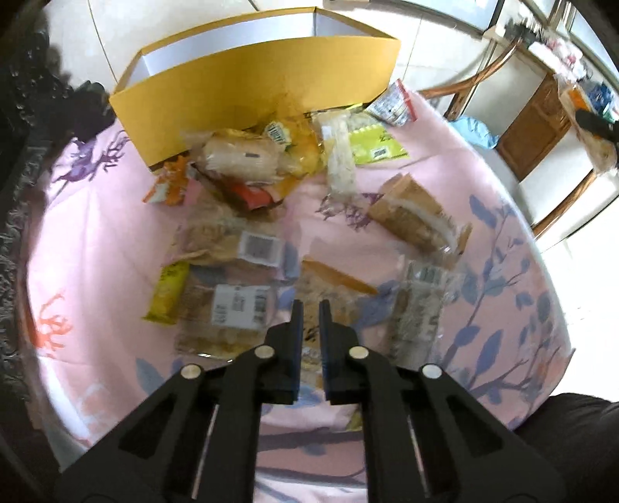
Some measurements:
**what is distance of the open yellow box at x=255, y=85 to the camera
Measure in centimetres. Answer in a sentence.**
The camera sees the open yellow box at x=255, y=85 at a depth of 19.6 centimetres.

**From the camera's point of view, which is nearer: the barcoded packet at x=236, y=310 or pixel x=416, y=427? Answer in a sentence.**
Between the barcoded packet at x=236, y=310 and pixel x=416, y=427, the one more in the foreground is pixel x=416, y=427.

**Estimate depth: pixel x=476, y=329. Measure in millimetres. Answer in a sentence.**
From the viewpoint of this photo, pixel x=476, y=329 is 181 millimetres away.

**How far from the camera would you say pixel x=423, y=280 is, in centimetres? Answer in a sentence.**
The range from the camera to pixel x=423, y=280 is 18.3 centimetres.

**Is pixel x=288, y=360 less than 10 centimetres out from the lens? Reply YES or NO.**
YES

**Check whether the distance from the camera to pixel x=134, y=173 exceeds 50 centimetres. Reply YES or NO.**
NO

